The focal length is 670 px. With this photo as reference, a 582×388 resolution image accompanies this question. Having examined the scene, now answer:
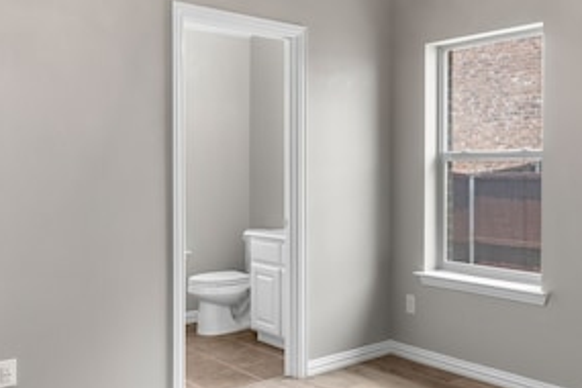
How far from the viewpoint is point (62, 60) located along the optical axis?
3282mm

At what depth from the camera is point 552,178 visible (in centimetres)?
355

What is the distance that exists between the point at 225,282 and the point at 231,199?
1027mm

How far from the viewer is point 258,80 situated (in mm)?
6050

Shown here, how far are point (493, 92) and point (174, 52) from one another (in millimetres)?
1920

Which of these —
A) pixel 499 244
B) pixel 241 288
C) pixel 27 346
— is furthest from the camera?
pixel 241 288

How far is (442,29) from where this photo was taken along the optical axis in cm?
414

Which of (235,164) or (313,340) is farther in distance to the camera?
(235,164)

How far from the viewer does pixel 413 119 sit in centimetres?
439

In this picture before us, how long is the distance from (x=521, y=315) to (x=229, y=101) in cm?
338

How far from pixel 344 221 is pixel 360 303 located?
575 millimetres

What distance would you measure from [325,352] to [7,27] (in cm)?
256

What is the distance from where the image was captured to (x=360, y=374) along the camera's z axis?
419cm

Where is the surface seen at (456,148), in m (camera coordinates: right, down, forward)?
(1.10, -0.30, 4.29)

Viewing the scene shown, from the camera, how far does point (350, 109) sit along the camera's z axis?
171 inches

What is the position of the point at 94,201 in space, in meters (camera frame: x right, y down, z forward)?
(-0.93, 0.03, 3.39)

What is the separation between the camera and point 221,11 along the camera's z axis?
3.72 metres

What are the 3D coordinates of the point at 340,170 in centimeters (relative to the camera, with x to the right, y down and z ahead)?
(33, -15, 430)

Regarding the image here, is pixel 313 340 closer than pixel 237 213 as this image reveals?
Yes

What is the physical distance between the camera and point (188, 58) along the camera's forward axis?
5.85 meters

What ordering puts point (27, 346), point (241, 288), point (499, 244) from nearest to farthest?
point (27, 346), point (499, 244), point (241, 288)

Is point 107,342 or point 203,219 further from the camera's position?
point 203,219

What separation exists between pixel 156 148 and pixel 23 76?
0.70 meters
